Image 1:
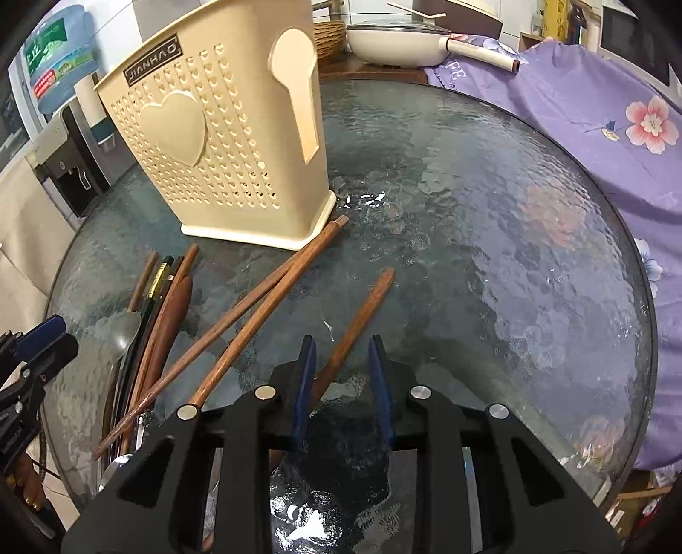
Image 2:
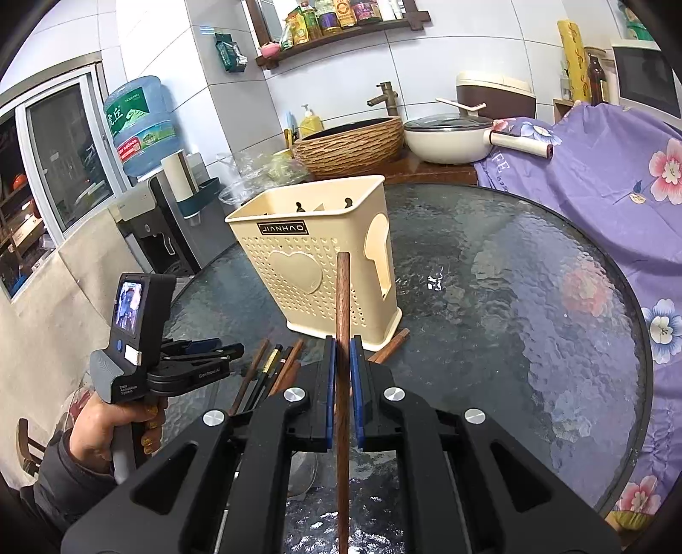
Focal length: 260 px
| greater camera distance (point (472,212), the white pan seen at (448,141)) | The white pan seen at (448,141). |
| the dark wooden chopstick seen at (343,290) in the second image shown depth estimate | 12cm. |
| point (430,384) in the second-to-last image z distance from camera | 12cm. |
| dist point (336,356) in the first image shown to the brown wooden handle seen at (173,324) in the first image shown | 11cm. |
